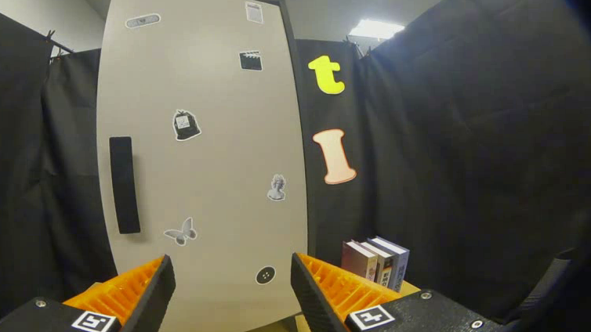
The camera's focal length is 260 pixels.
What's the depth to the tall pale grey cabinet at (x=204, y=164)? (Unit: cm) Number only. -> 35.6
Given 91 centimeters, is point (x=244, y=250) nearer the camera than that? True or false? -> true
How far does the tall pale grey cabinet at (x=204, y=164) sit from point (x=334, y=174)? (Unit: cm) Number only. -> 82.6
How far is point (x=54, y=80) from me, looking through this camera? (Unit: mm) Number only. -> 754
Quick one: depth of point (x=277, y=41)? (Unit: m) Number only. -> 0.438
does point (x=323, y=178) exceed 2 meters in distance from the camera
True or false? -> false
